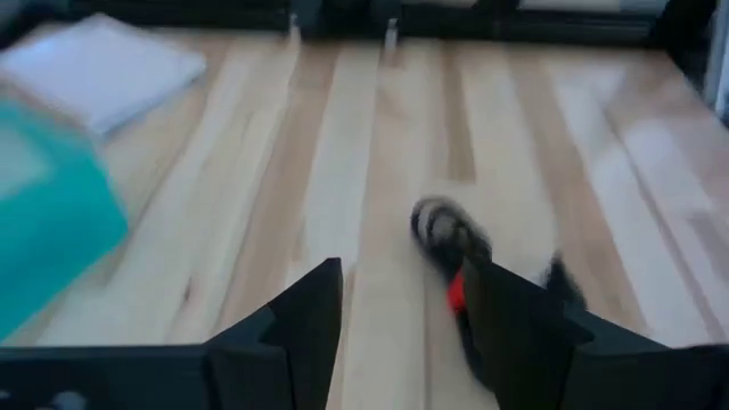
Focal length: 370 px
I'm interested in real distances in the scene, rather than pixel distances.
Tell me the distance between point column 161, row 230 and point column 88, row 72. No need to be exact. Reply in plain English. Close to 9 inches.
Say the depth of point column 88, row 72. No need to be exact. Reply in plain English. Point column 88, row 72 sits about 14 inches away.
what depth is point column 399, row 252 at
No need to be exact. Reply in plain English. About 10 inches.
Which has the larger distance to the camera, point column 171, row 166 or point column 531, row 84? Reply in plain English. Point column 531, row 84 is more distant.
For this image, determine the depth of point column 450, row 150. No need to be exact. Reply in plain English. The camera is 12 inches from point column 450, row 150.
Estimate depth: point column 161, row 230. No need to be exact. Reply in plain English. 10 inches.
